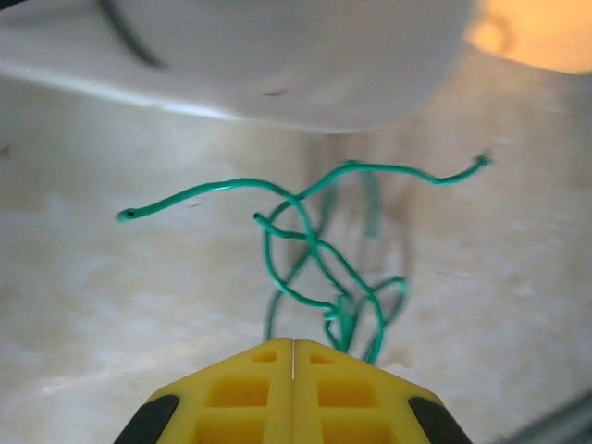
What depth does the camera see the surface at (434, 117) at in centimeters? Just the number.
18.4
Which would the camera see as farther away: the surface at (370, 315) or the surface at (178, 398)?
surface at (370, 315)
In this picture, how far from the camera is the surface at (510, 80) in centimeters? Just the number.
20.7
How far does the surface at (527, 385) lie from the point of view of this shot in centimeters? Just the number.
24.7
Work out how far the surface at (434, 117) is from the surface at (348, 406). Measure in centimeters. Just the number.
15.6
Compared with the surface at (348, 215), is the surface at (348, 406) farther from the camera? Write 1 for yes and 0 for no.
0
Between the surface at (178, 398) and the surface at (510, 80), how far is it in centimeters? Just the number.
23.5
